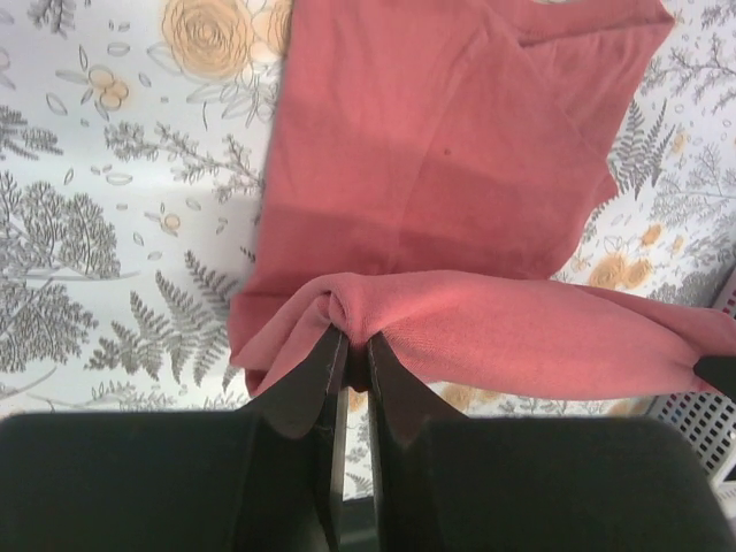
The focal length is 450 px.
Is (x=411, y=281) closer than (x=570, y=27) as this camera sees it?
Yes

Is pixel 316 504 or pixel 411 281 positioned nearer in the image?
pixel 316 504

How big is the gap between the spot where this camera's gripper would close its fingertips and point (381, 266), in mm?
138

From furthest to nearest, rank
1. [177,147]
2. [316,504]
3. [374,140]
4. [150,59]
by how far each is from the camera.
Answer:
[374,140] > [177,147] > [150,59] > [316,504]

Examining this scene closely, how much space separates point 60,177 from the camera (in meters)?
0.206

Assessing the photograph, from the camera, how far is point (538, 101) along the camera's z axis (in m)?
0.279

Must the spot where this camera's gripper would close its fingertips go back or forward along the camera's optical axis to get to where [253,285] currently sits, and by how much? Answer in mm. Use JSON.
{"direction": "forward", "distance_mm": 108}

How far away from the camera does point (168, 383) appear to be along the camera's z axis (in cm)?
27.7

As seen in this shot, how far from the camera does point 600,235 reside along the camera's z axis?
0.371m

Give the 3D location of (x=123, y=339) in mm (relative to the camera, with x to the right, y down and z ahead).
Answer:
(-133, 34, 254)

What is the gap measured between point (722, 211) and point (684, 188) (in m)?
0.075

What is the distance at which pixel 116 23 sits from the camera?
18.9 centimetres

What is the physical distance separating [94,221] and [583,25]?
304 millimetres

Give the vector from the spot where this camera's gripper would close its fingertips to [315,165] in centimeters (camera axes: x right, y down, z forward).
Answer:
(-2.2, -8.0, 9.5)

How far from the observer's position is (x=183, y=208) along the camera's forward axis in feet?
0.768

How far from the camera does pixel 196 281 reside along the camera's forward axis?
0.255 metres

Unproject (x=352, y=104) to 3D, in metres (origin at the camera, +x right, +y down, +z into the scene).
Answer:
(-0.003, -0.094, 0.240)

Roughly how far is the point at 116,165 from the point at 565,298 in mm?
226

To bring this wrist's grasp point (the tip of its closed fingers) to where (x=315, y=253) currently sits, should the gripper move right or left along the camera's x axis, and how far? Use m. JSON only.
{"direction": "left", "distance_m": 0.024}

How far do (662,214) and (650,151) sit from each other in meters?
0.071

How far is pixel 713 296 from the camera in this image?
1.605 ft

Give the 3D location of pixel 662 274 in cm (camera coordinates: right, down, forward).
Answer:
(29.5, -0.6, 43.2)

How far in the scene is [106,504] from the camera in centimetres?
2.9

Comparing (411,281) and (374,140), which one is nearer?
(411,281)

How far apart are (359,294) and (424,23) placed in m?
0.172

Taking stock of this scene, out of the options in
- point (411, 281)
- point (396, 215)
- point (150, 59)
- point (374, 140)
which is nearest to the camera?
point (411, 281)

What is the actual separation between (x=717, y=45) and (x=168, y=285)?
16.28 inches
